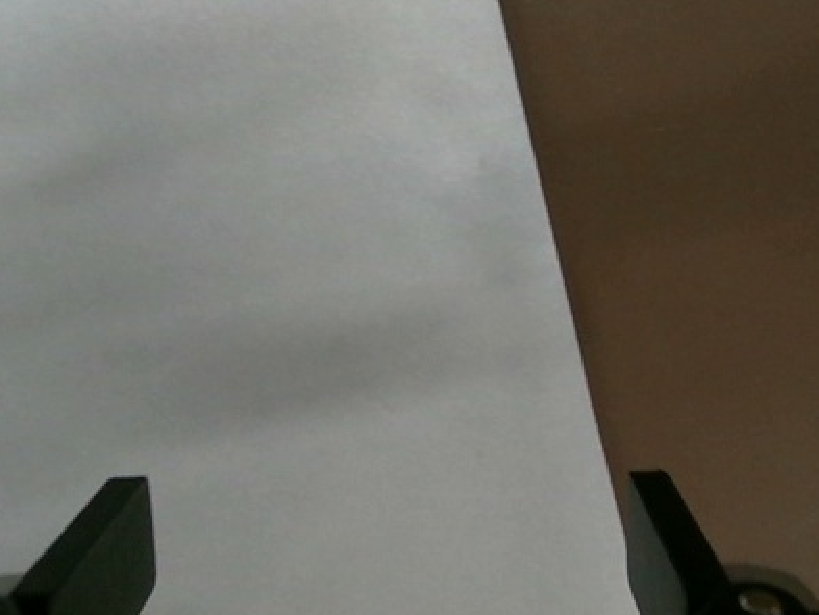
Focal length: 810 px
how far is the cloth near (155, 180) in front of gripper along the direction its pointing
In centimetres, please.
8.9

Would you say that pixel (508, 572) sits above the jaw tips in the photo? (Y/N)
N

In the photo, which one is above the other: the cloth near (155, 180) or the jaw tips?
the cloth near (155, 180)

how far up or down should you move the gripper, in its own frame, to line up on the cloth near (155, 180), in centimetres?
5.2 up

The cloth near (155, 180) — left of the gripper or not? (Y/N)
Y

